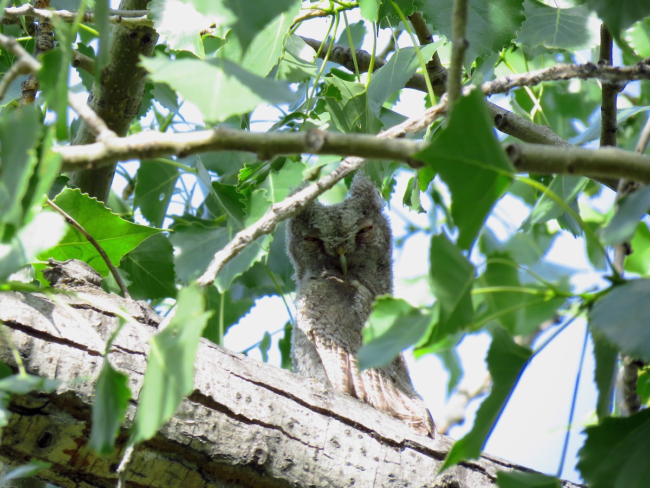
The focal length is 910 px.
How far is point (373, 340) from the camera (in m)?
0.267
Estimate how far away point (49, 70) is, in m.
0.257
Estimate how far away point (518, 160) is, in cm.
26.1
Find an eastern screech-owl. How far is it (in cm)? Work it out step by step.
Location: (347, 299)
Edge pixels: (327, 205), (374, 406)
Size in the image = sqrt((374 - 327)^2 + (406 - 205)^2) = 206 px
Real size: about 13.0 cm
Distance = focal length * real size / size in the image = 910 * 13.0 / 206 = 57.4 cm
